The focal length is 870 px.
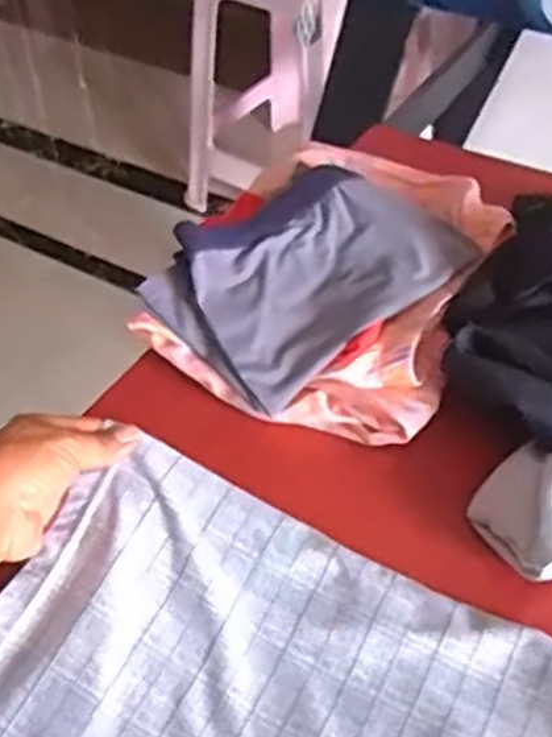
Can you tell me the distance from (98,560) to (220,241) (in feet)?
0.818

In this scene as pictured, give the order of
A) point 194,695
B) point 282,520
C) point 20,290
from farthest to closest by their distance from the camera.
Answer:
point 20,290 → point 282,520 → point 194,695

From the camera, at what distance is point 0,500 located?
43.2 cm

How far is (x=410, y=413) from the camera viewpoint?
1.845ft

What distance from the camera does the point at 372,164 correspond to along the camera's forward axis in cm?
72.1

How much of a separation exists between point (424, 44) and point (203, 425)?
3.824 ft

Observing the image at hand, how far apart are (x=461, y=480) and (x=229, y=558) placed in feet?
0.531

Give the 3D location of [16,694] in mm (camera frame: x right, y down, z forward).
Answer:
(-138, 173, 443)

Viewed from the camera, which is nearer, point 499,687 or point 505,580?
point 499,687

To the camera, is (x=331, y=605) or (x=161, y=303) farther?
(x=161, y=303)

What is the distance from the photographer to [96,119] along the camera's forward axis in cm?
252.4

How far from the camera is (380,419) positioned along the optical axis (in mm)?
561

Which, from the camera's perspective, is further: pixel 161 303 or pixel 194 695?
pixel 161 303

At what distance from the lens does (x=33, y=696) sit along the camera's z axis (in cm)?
44.2

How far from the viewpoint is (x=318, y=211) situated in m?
0.648

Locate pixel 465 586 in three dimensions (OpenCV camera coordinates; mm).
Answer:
(114, 130, 515)

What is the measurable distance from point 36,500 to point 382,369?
0.800 feet

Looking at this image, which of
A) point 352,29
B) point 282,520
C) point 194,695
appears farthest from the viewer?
point 352,29

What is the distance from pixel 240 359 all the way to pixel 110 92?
82.75 inches

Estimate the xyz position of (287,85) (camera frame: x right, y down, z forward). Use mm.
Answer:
(21, -548, 1759)

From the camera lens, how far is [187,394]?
61.2cm

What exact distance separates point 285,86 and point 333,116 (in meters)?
0.753

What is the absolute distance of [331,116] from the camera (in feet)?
3.438
